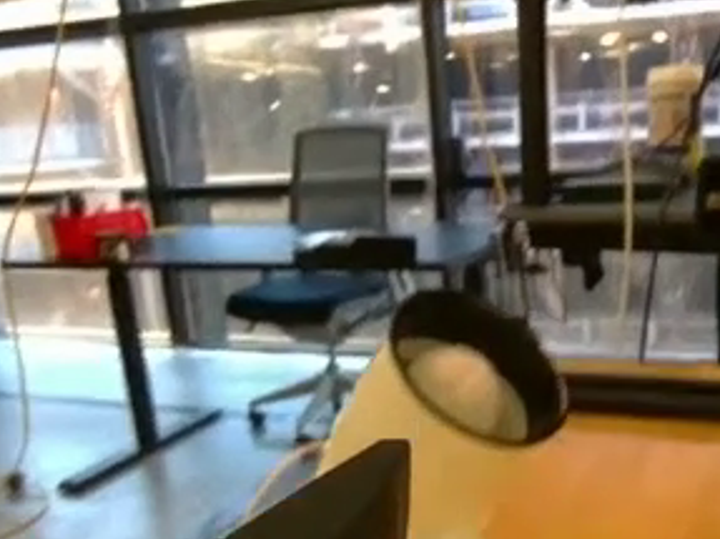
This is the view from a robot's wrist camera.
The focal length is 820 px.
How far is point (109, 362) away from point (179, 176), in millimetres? My estimate is 999 mm.
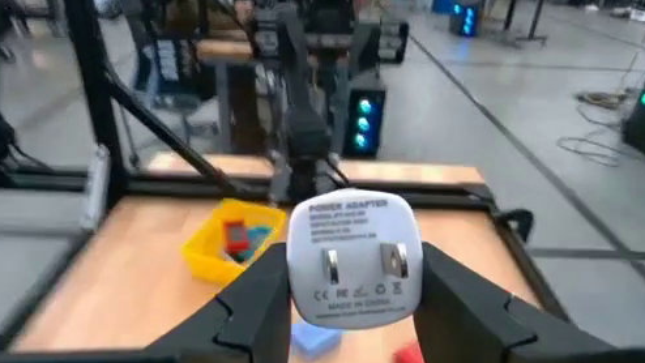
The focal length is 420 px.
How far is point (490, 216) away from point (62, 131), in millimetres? My estimate is 3052 mm.
